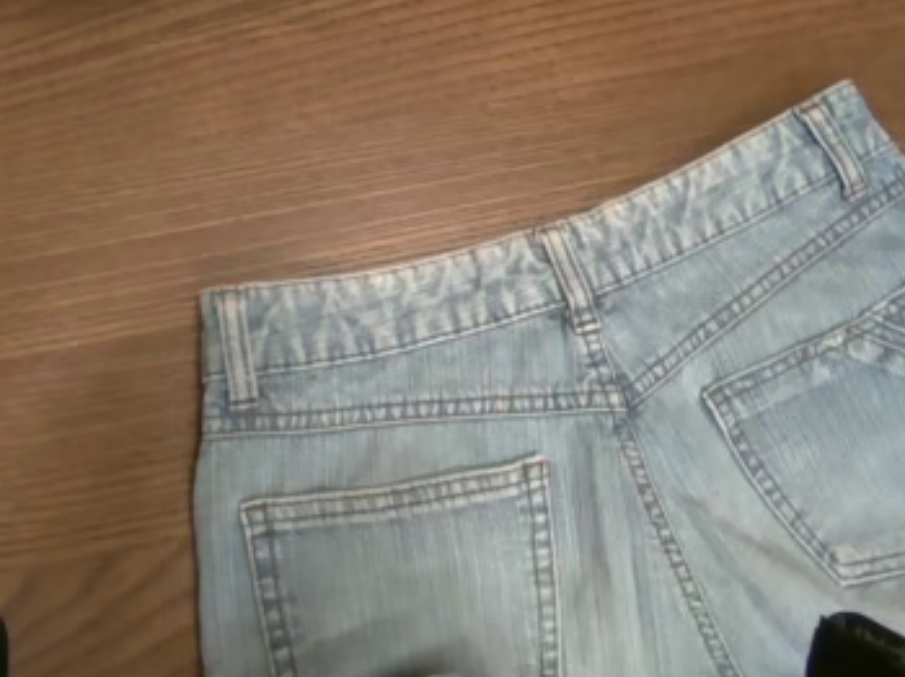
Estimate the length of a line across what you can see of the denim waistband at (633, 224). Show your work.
Actual size: about 35.2 cm
Edge pixels: (205, 365), (891, 140)
Size in pixels = sqrt((891 - 205)^2 + (365 - 140)^2) = 722 px
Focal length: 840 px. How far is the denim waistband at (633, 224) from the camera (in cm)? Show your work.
Distance from the camera = focal length * actual size / size in pixels = 840 * 35.2 / 722 = 41.0 cm
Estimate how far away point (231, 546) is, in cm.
36.2
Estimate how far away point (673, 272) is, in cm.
40.7
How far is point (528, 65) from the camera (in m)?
0.412
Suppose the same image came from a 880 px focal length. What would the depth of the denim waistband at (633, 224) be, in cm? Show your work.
Distance from the camera = focal length * actual size / size in pixels = 880 * 35.2 / 722 = 42.9 cm
